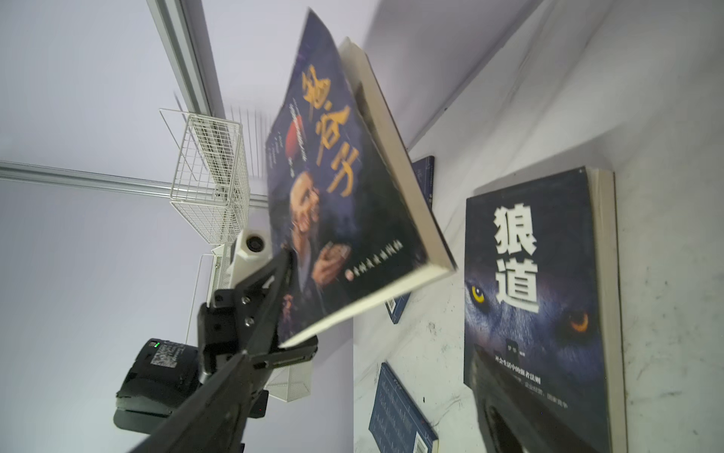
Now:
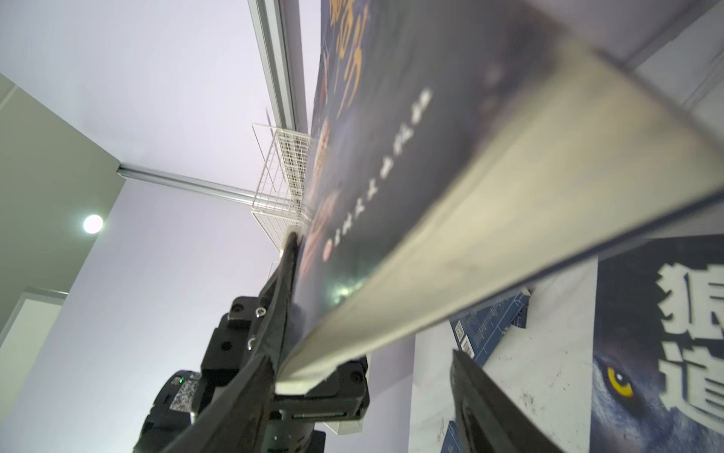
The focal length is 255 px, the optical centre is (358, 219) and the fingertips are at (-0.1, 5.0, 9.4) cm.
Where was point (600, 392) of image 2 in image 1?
[468, 305]
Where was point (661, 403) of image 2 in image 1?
[496, 300]
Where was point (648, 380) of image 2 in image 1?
[490, 288]
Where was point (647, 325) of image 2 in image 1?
[489, 251]
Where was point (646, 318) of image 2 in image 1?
[489, 247]
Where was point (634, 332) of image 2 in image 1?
[484, 258]
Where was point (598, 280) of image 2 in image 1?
[466, 225]
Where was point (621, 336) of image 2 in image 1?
[477, 262]
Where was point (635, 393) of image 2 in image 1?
[485, 298]
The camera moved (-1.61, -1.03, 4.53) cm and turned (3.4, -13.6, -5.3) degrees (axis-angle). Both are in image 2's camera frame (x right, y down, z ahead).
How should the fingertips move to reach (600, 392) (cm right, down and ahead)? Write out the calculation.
Match in image 1: (468, 305)
Lens distortion: small
With the camera's turn undone = (468, 305) rotated by (-3.4, 13.6, 5.3) degrees = (542, 351)
Disparity in x = 542 − 600 = -58 px
Pixels from centre = 542 − 358 = 184 px
Depth = (focal length × move right − pixels from centre × move ahead) / disparity = (255 × (-1.61) − 184 × 4.53) / (-58) = (-410.55 − 833.52) / (-58) = -1244.07 / (-58) = 21.4 cm
Right of the camera ≈ 20.4 cm
Down from the camera ≈ 13.6 cm
From the fingertips = (right, down, depth) − fingertips = (20.4, 13.6, 21.4) − (-0.1, 5.0, 9.4) = (20.5, 8.6, 12.0) cm
Would closing now pinch that exact spot? no
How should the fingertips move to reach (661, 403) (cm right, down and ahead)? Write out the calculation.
Match in image 1: (496, 300)
Lens distortion: small
With the camera's turn undone = (496, 300) rotated by (-3.4, 13.6, 5.3) degrees = (581, 352)
Disparity in x = 581 − 661 = -80 px
Pixels from centre = 581 − 358 = 223 px
Depth = (focal length × move right − pixels from centre × move ahead) / disparity = (255 × (-1.61) − 223 × 4.53) / (-80) = (-410.55 − 1010.19) / (-80) = -1420.74 / (-80) = 17.8 cm
Right of the camera ≈ 21.2 cm
Down from the camera ≈ 12.0 cm
From the fingertips = (right, down, depth) − fingertips = (21.2, 12.0, 17.8) − (-0.1, 5.0, 9.4) = (21.3, 7.0, 8.4) cm
Would closing now pinch that exact spot? no
